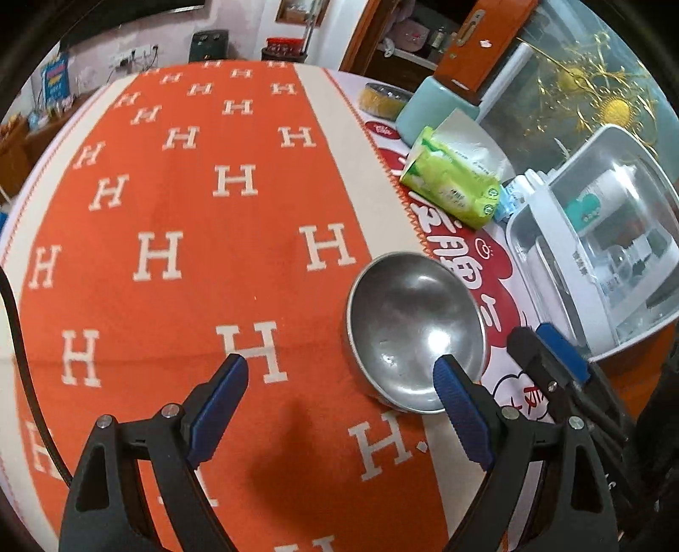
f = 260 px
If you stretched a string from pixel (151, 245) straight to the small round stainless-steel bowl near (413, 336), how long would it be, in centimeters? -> They're about 22.6 centimeters apart.
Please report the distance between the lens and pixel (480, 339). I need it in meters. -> Its depth is about 0.171 meters.
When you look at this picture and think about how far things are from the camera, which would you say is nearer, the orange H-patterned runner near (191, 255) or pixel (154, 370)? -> Pixel (154, 370).
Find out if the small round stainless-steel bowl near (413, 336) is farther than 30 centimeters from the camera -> No
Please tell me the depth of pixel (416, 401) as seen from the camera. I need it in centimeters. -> About 15.4 centimeters.
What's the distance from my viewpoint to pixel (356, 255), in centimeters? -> The camera is 23.9 centimeters from pixel (356, 255).
